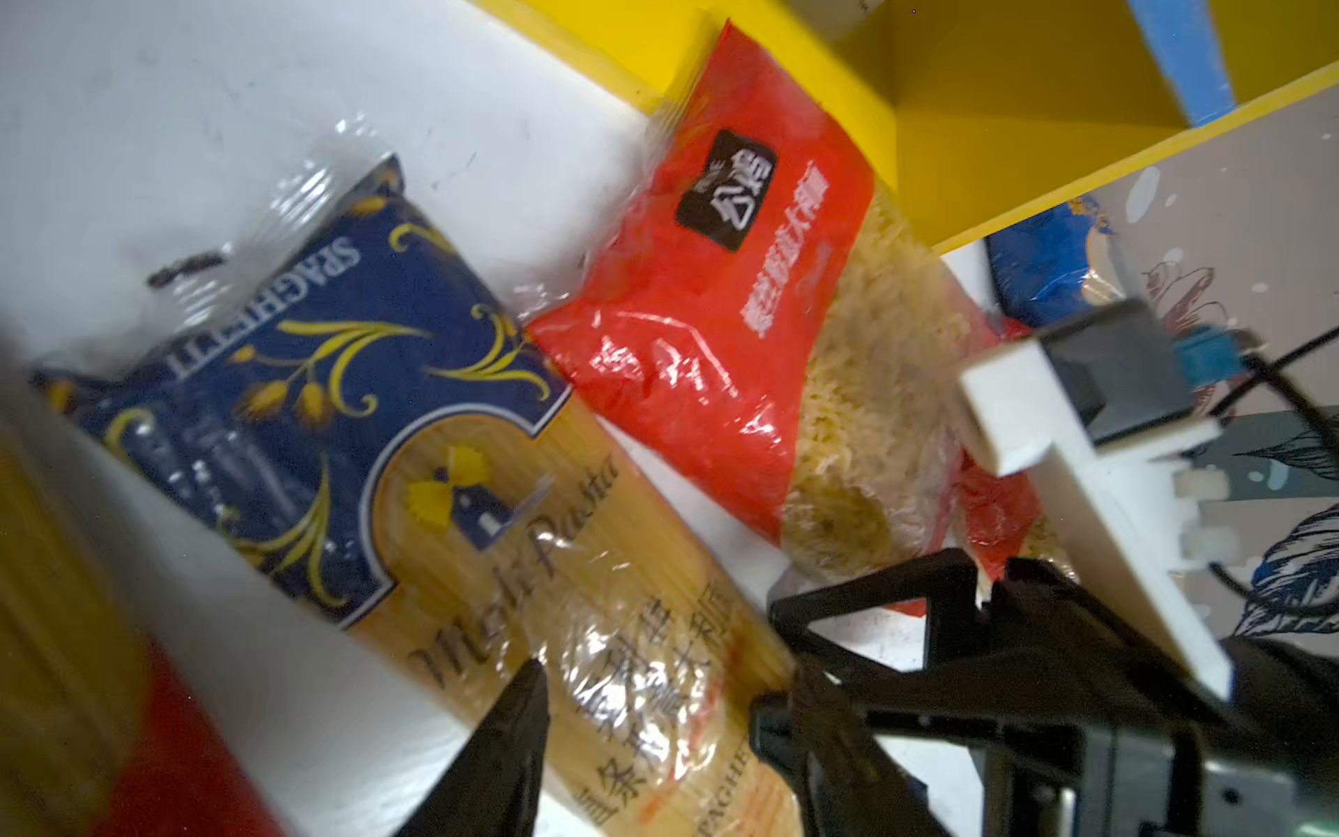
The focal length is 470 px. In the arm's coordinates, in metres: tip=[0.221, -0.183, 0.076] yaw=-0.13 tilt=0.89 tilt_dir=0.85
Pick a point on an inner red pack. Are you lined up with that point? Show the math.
Inner red pack: at (750, 280)
Going straight down, the gripper lands at: (579, 643)
Offset right in the picture ≈ 0.053 m
Offset up in the picture ≈ 0.107 m
Picture right, in the arm's axes = (cos(yaw), sin(yaw)) = (cos(-0.13), sin(-0.13)) = (0.992, -0.130)
Picture up, in the arm's axes = (-sin(yaw), cos(yaw)) = (0.130, 0.992)
Move = offset right × picture right + offset up × picture up = 0.053 × (0.992, -0.130) + 0.107 × (0.130, 0.992) = (0.066, 0.099) m
Goal = tip + move = (0.221, -0.183) + (0.066, 0.099) = (0.287, -0.084) m
Distance to move = √(0.066² + 0.099²) = 0.119 m
Lined up (within 0.02 m)? 0.119 ≥ 0.02, so no
